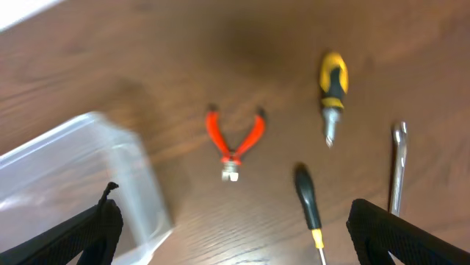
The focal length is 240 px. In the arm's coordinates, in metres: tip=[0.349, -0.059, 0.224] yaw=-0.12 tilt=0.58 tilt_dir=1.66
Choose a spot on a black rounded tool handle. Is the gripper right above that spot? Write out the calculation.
Black rounded tool handle: pixel (304, 184)
Spot straight below the gripper: (256, 180)
Gap right in the picture ~ 0.063 m
Gap up in the picture ~ -0.003 m
Picture right, in the arm's axes = (cos(yaw), sin(yaw)) = (cos(-0.12), sin(-0.12)) = (0.993, -0.120)
Picture up, in the arm's axes = (-sin(yaw), cos(yaw)) = (0.120, 0.993)
Move = gap right * picture right + gap up * picture up = 0.063 * (0.993, -0.120) + (-0.003) * (0.120, 0.993) = (0.062, -0.011) m
Goal = tip + move = (0.349, -0.059) + (0.062, -0.011) = (0.411, -0.070) m
Distance to move = sqrt(0.062**2 + (-0.011)**2) = 0.063 m
Lined up (within 0.02 m)? 0.063 >= 0.02, so no
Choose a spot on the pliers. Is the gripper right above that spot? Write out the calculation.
Pliers: pixel (230, 155)
Spot straight below the gripper: (256, 180)
Gap right in the picture ~ -0.036 m
Gap up in the picture ~ 0.034 m
Picture right, in the arm's axes = (cos(yaw), sin(yaw)) = (cos(-0.12), sin(-0.12)) = (0.993, -0.120)
Picture up, in the arm's axes = (-sin(yaw), cos(yaw)) = (0.120, 0.993)
Move = gap right * picture right + gap up * picture up = -0.036 * (0.993, -0.120) + 0.034 * (0.120, 0.993) = (-0.032, 0.038) m
Goal = tip + move = (0.349, -0.059) + (-0.032, 0.038) = (0.317, -0.021) m
Distance to move = sqrt((-0.032)**2 + 0.038**2) = 0.050 m
Lined up (within 0.02 m)? 0.050 >= 0.02, so no
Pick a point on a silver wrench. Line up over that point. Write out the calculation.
Silver wrench: pixel (400, 133)
Spot straight below the gripper: (256, 180)
Gap right in the picture ~ 0.188 m
Gap up in the picture ~ 0.063 m
Picture right, in the arm's axes = (cos(yaw), sin(yaw)) = (cos(-0.12), sin(-0.12)) = (0.993, -0.120)
Picture up, in the arm's axes = (-sin(yaw), cos(yaw)) = (0.120, 0.993)
Move = gap right * picture right + gap up * picture up = 0.188 * (0.993, -0.120) + 0.063 * (0.120, 0.993) = (0.194, 0.040) m
Goal = tip + move = (0.349, -0.059) + (0.194, 0.040) = (0.543, -0.019) m
Distance to move = sqrt(0.194**2 + 0.040**2) = 0.198 m
Lined up before the move (within 0.02 m)? 0.198 >= 0.02, so no
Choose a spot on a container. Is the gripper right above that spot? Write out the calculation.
Container: pixel (57, 171)
Spot straight below the gripper: (256, 180)
Gap right in the picture ~ -0.308 m
Gap up in the picture ~ 0.007 m
Picture right, in the arm's axes = (cos(yaw), sin(yaw)) = (cos(-0.12), sin(-0.12)) = (0.993, -0.120)
Picture up, in the arm's axes = (-sin(yaw), cos(yaw)) = (0.120, 0.993)
Move = gap right * picture right + gap up * picture up = -0.308 * (0.993, -0.120) + 0.007 * (0.120, 0.993) = (-0.305, 0.044) m
Goal = tip + move = (0.349, -0.059) + (-0.305, 0.044) = (0.044, -0.015) m
Distance to move = sqrt((-0.305)**2 + 0.044**2) = 0.308 m
Lined up (within 0.02 m)? 0.308 >= 0.02, so no
